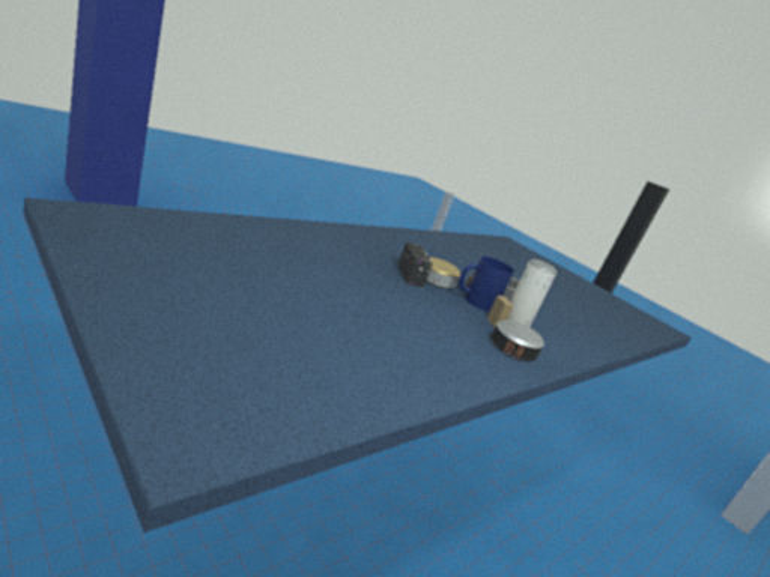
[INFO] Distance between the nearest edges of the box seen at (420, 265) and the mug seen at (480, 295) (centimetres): 6.1
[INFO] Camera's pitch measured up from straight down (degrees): 68
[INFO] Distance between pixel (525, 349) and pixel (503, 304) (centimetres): 11.8
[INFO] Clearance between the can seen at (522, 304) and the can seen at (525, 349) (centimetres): 3.5
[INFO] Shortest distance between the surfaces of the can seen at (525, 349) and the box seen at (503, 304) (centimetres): 2.6
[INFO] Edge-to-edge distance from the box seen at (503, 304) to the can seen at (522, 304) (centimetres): 1.1
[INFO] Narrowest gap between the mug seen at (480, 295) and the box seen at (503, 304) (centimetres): 3.3
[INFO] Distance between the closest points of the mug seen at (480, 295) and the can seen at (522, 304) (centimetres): 2.7
